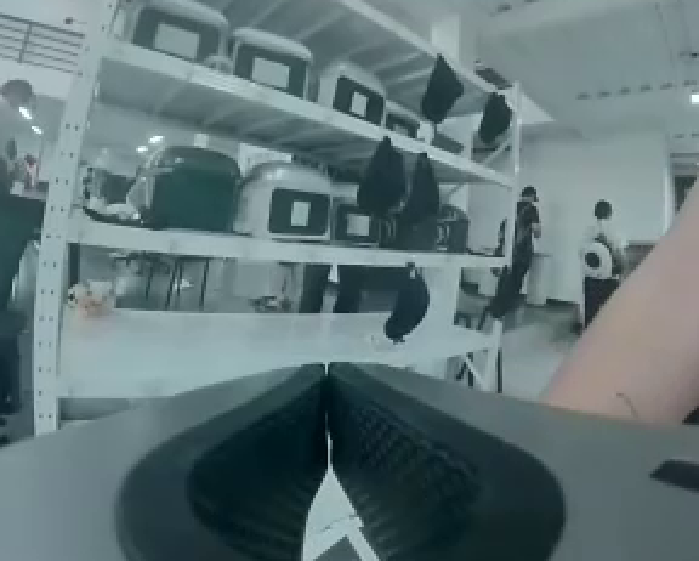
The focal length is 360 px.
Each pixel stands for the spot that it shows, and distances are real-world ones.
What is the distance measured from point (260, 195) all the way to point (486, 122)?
4.023ft

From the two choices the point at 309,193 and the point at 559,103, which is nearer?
the point at 309,193

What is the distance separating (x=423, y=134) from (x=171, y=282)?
8.261 ft

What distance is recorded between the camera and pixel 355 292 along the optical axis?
2.37m

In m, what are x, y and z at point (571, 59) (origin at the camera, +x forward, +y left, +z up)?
(2.924, -2.275, 2.054)

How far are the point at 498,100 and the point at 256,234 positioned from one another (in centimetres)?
138.4

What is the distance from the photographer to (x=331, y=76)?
117.7cm

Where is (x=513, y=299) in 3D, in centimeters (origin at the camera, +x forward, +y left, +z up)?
(192.1, -86.8, -12.4)

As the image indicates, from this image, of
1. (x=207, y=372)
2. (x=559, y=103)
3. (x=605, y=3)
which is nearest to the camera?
(x=207, y=372)

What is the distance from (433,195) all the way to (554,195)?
5.06 m

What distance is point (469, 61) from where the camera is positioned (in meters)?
2.34

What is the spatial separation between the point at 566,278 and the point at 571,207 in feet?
3.58

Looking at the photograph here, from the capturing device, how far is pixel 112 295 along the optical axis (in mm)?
1211

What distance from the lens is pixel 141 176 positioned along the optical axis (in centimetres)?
98.5

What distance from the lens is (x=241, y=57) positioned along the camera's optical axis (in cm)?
94.2

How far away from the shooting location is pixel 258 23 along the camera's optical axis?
3.981ft

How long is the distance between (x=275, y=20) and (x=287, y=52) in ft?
1.11

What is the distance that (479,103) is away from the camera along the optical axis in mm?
1804

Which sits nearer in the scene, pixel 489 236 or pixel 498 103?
pixel 498 103

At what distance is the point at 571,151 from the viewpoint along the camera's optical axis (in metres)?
5.10

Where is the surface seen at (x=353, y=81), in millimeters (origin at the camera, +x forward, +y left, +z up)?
(1224, -24, 733)

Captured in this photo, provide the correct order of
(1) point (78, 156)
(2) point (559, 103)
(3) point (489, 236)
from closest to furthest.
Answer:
(1) point (78, 156) < (2) point (559, 103) < (3) point (489, 236)

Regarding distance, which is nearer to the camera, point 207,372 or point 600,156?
point 207,372
